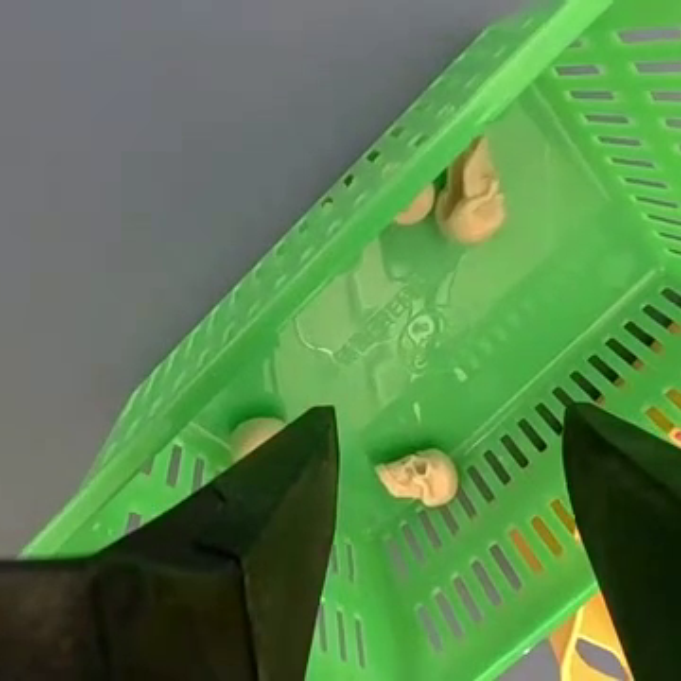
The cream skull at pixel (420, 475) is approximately 0.019 meters in width.
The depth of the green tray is 0.174 meters.
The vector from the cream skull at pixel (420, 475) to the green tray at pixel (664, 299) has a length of 0.085 meters.
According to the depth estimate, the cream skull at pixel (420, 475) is 0.174 meters from the camera.
